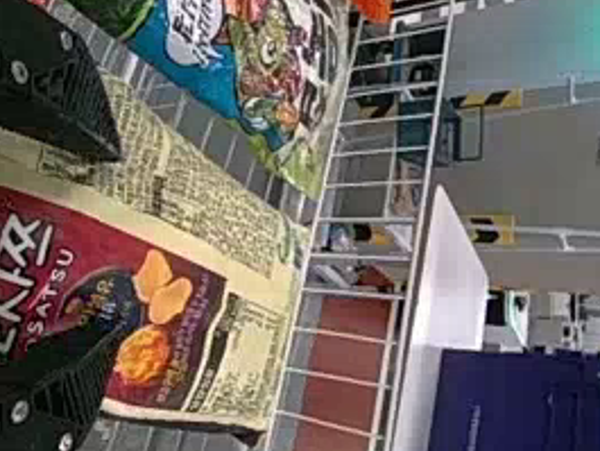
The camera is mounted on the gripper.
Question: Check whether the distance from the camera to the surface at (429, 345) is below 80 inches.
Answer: Yes.

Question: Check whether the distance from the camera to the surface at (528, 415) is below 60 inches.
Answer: Yes.

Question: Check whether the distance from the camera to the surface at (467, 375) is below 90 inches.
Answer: Yes.

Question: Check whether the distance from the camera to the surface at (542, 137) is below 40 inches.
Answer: No.

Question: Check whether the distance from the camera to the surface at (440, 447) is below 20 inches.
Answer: No.

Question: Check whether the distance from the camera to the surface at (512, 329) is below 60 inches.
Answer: No.

